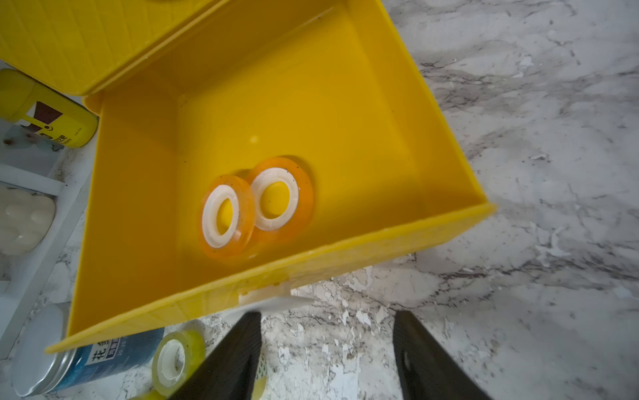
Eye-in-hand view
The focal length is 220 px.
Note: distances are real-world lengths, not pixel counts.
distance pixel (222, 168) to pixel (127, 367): 218 mm
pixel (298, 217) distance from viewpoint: 137 mm
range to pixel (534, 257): 159 mm
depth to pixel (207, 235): 147 mm
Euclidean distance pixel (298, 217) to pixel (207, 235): 63 mm
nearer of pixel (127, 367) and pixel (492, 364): pixel (492, 364)
